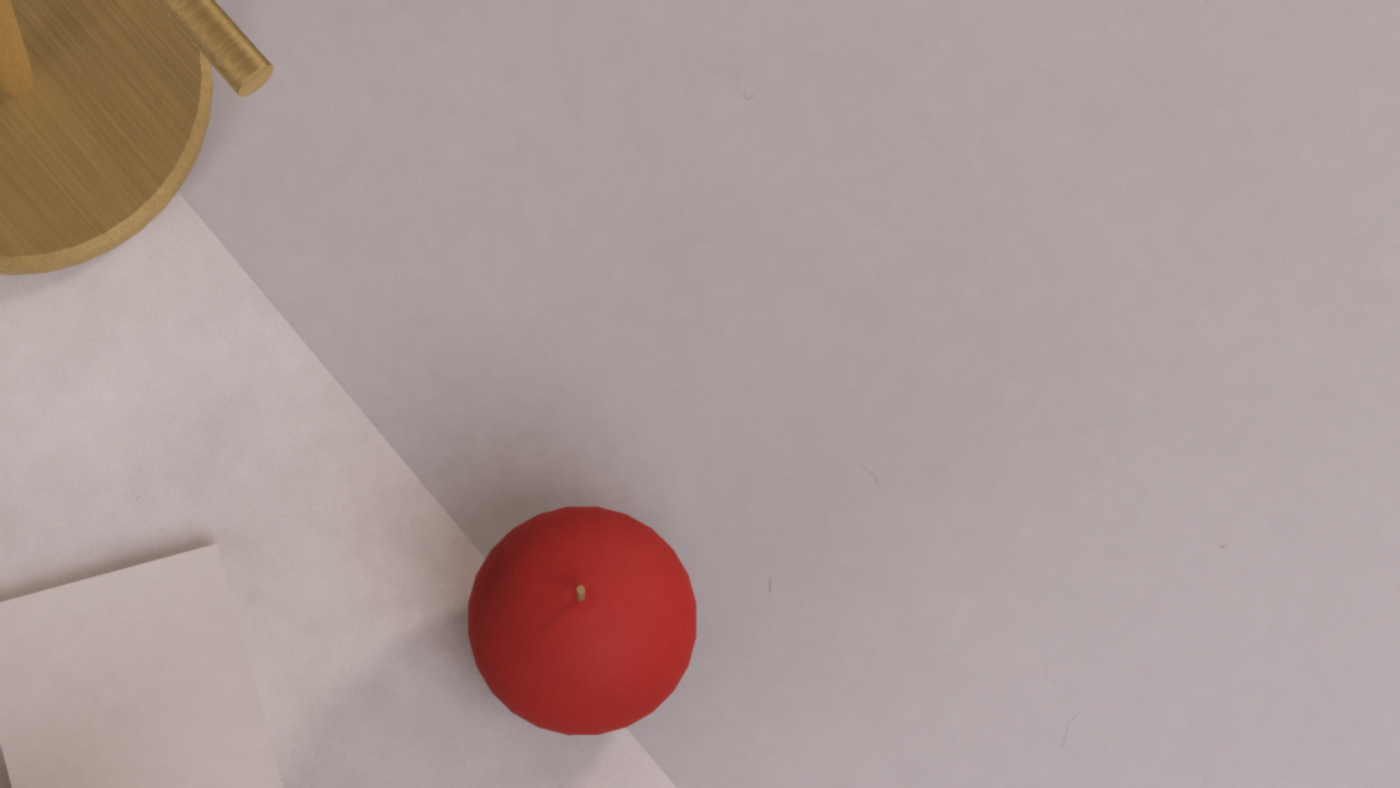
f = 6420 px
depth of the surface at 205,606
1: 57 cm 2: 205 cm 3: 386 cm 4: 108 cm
2: 205 cm
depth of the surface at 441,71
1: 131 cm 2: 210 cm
2: 210 cm
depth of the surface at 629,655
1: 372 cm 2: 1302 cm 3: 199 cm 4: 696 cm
3: 199 cm
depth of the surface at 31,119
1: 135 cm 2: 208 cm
2: 208 cm
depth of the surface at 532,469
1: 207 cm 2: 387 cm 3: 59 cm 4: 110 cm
1: 207 cm
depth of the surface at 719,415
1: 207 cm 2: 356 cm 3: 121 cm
1: 207 cm
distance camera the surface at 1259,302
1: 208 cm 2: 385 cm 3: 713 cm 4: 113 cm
1: 208 cm
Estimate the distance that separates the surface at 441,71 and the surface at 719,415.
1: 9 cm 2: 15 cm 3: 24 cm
2: 15 cm
